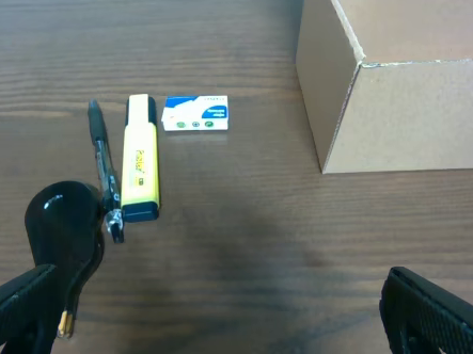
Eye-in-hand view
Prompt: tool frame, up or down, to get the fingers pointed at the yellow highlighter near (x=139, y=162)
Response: down

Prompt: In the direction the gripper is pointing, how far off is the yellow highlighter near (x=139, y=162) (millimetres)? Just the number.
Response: 153

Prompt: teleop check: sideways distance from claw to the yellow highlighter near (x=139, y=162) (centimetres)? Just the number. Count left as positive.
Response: +5.7

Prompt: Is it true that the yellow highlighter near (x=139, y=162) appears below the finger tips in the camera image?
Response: no

